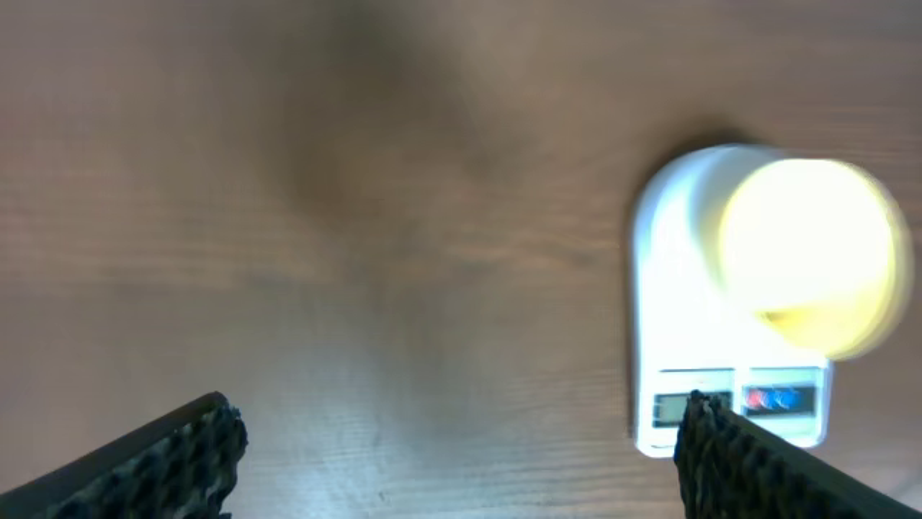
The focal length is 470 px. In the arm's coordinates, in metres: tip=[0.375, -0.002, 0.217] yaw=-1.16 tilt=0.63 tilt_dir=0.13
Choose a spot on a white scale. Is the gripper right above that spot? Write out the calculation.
White scale: pixel (709, 351)
Spot straight below the gripper: (395, 356)
Gap right in the image ≈ 0.224 m
Gap up in the image ≈ 0.005 m
Image right, in the arm's axes = (cos(yaw), sin(yaw)) = (cos(-1.16), sin(-1.16)) = (0.399, -0.917)
Image up, in the arm's axes = (-sin(yaw), cos(yaw)) = (0.917, 0.399)
Move = gap right · image right + gap up · image up = 0.224 · (0.399, -0.917) + 0.005 · (0.917, 0.399) = (0.094, -0.203) m
Goal = tip + move = (0.375, -0.002) + (0.094, -0.203) = (0.469, -0.205) m
Length of the move = √(0.094² + (-0.203)²) = 0.224 m
Lined up (within 0.02 m)? 0.224 ≥ 0.02, so no
